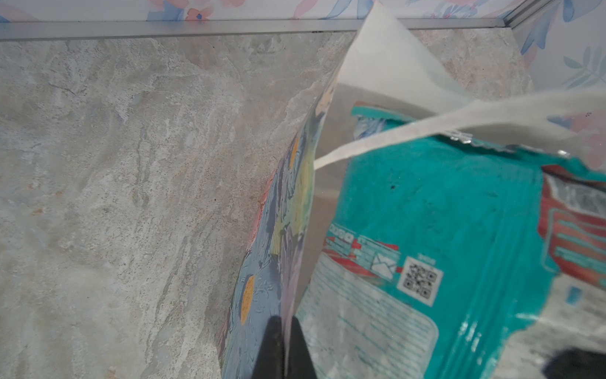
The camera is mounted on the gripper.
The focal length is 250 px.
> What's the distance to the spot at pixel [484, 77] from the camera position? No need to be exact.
56 centimetres
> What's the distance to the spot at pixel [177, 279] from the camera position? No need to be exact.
29 centimetres
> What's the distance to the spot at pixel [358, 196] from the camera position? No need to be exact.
10 centimetres
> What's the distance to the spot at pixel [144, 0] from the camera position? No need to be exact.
32 centimetres
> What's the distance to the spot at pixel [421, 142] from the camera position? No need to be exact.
10 centimetres
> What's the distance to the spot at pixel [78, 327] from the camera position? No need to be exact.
25 centimetres
